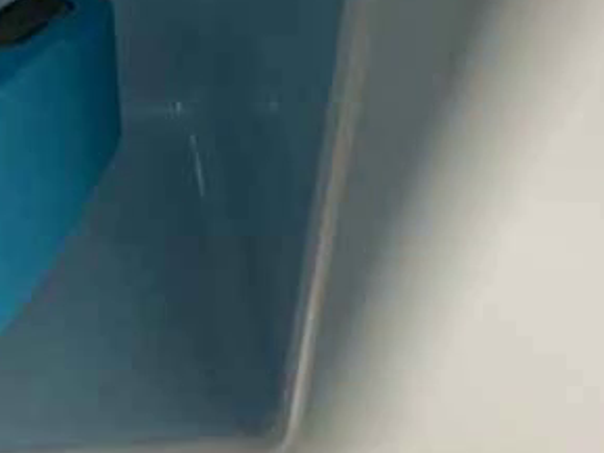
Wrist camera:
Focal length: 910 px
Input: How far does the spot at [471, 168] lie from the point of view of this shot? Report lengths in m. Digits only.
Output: 0.112
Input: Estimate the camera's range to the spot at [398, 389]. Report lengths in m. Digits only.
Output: 0.140
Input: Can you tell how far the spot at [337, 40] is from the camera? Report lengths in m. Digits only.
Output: 0.152
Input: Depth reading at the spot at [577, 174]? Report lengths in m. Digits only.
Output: 0.091
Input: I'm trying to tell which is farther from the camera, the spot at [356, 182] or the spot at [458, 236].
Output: spot at [356, 182]
